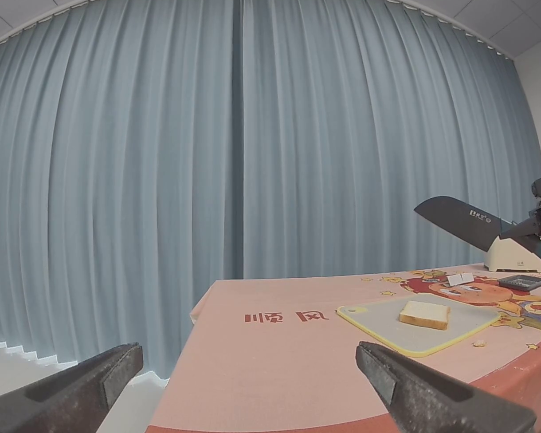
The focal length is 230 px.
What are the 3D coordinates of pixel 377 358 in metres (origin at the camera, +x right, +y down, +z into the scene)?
(0.046, 0.057, 0.082)

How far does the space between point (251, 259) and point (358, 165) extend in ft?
2.636

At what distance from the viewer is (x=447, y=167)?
1388mm

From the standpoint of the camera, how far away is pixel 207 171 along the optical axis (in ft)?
3.821

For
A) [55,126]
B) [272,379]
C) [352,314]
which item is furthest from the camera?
[55,126]

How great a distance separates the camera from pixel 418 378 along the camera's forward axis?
0.060m

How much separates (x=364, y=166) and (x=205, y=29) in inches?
51.95

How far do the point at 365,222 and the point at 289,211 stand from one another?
0.445 metres

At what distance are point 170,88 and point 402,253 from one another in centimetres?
168.5

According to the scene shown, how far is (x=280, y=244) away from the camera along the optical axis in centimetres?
119.6

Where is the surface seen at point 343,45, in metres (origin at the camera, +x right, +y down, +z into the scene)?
(0.522, -1.158, 1.361)

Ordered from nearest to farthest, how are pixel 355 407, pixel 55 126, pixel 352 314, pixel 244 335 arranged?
pixel 355 407, pixel 244 335, pixel 352 314, pixel 55 126

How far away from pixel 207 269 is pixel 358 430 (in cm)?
108.9

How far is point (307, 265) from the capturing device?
48.77 inches

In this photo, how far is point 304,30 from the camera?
4.290ft

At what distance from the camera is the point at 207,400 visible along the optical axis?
0.161 m

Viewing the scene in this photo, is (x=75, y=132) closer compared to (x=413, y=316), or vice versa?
(x=413, y=316)

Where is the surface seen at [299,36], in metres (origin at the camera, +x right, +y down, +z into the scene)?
(0.224, -1.196, 1.327)

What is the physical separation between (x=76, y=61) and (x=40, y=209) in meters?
1.072

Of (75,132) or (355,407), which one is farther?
(75,132)

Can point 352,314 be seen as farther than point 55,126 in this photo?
No

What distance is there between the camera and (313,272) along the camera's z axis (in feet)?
4.013

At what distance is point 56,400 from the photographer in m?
0.035
